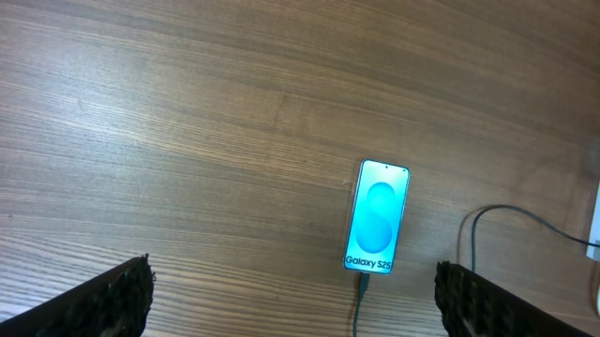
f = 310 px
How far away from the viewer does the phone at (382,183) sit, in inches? approximately 15.8 inches
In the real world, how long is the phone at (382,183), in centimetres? approximately 14.5 centimetres
